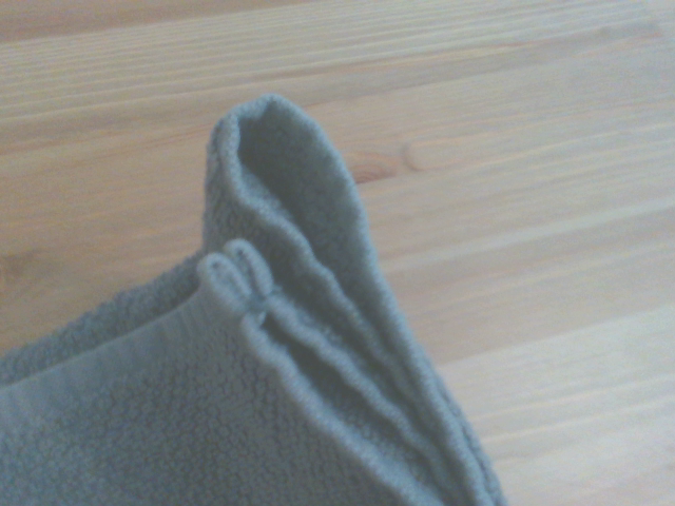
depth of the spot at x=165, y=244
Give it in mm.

268 millimeters

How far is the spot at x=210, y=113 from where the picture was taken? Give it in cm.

29 centimeters

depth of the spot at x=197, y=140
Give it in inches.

11 inches

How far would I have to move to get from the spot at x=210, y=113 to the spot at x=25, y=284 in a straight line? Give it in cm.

11 centimeters

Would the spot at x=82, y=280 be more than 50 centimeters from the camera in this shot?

no

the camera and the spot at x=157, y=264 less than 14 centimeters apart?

no

